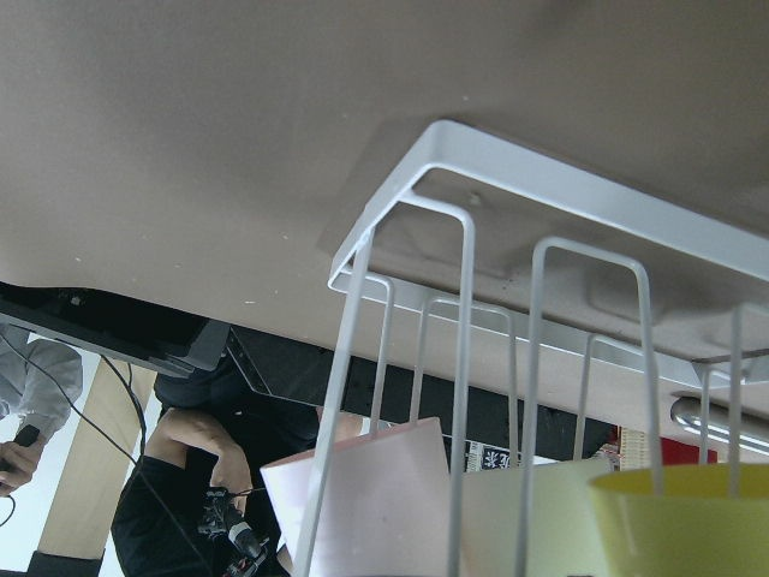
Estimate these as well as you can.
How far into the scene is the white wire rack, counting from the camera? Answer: ~14.6 cm
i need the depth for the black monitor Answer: ~45.5 cm
